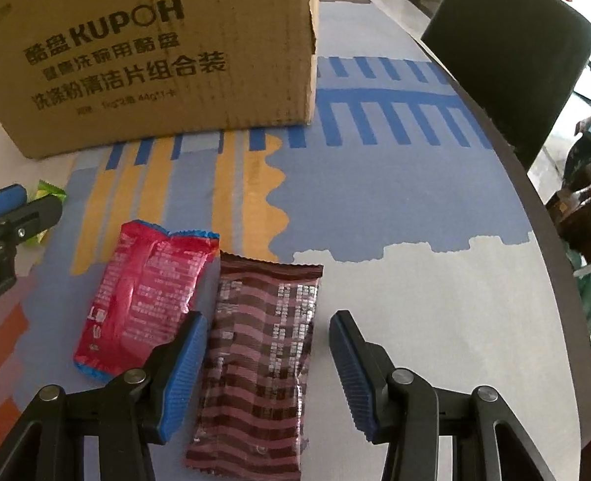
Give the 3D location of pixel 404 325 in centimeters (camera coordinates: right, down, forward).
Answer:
(5.0, 3.8, 12.8)

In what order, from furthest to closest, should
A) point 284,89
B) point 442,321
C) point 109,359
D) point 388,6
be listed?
point 388,6, point 284,89, point 442,321, point 109,359

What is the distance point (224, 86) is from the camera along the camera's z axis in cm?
14.8

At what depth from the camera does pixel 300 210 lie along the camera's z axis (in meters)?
0.15

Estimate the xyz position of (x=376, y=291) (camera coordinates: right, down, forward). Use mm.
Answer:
(37, 23, 135)

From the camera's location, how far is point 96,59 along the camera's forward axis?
0.12 metres

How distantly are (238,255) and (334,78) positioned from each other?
163 millimetres

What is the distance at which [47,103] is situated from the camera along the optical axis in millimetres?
131

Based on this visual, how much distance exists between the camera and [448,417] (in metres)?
0.07

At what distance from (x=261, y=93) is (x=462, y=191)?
0.432ft

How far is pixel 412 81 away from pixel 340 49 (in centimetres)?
7.5

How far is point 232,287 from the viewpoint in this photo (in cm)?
12.6

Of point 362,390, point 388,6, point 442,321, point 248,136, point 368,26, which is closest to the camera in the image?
point 362,390

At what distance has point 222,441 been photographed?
3.70 inches

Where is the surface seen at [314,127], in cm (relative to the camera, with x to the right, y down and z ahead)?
(1.3, -7.1, 18.5)

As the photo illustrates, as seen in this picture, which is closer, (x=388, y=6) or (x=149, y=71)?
(x=149, y=71)

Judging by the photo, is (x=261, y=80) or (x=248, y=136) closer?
(x=261, y=80)

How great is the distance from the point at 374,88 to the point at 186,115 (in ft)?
0.46

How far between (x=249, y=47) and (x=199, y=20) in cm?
2.9

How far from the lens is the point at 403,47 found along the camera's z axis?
251mm

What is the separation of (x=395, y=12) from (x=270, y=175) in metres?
2.99

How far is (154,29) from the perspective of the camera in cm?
10.9

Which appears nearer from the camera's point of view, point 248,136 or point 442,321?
point 442,321
